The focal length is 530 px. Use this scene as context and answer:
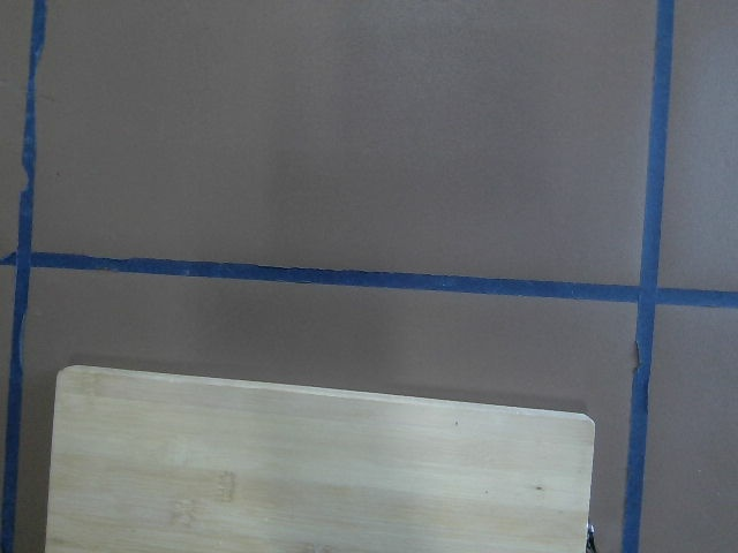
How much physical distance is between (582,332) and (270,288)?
0.199 metres

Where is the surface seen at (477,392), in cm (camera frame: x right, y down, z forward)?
(6.8, 7.4, 33.6)

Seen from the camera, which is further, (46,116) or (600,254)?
(46,116)

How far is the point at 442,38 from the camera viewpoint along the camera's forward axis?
0.339 m

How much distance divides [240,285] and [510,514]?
8.63 inches

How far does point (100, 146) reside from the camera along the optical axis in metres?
0.355

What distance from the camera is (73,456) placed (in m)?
0.339

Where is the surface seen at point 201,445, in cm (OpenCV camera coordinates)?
(-10.6, 10.7, 33.3)

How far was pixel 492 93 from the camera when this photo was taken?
0.336 meters

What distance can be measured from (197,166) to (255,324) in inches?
4.35

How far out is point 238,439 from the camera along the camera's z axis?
0.332 m

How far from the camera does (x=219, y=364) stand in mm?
348

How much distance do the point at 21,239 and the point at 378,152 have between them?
247 mm

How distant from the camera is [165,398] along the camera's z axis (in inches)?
13.24

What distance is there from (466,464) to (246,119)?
0.259 metres

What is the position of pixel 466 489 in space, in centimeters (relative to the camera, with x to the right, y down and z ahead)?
(5.8, 12.9, 32.2)

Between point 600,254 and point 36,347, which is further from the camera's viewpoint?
point 36,347

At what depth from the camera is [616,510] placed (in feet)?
1.080

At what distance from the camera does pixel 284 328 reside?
0.345 metres

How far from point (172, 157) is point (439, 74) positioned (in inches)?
7.17

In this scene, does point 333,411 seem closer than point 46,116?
Yes
